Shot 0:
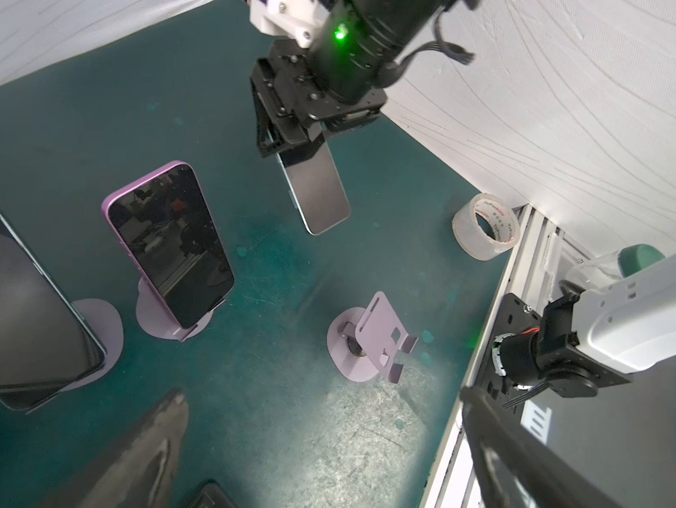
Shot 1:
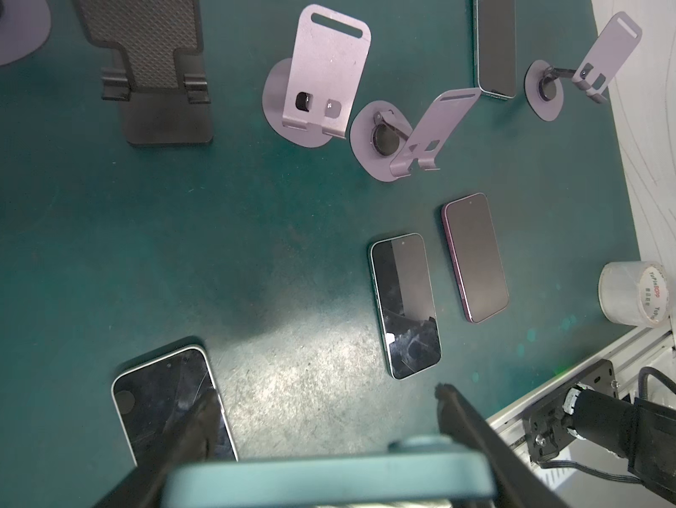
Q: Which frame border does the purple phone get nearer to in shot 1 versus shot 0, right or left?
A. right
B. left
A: A.
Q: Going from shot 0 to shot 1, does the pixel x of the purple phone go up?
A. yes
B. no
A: A.
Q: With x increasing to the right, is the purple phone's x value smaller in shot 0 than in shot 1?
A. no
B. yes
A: B.
